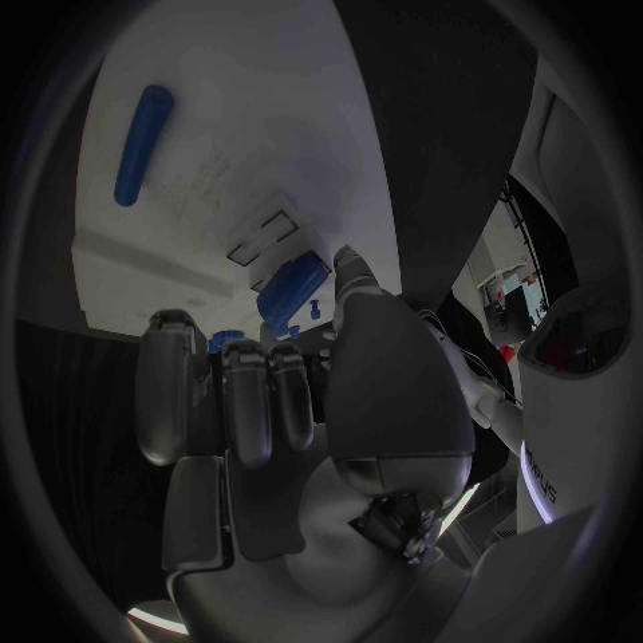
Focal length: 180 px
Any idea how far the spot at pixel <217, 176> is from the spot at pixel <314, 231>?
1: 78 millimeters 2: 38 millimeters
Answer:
1: 78 millimeters
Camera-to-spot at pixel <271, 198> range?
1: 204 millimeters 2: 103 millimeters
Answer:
2: 103 millimeters
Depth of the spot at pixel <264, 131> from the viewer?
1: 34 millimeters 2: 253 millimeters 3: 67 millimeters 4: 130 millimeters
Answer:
3: 67 millimeters
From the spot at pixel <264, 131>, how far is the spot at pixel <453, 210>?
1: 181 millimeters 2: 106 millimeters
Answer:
1: 181 millimeters
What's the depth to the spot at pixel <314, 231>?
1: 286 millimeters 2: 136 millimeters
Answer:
2: 136 millimeters
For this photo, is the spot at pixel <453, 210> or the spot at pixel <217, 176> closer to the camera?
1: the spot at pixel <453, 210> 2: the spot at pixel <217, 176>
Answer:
2: the spot at pixel <217, 176>
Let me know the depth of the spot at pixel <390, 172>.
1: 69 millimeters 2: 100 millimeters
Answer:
2: 100 millimeters
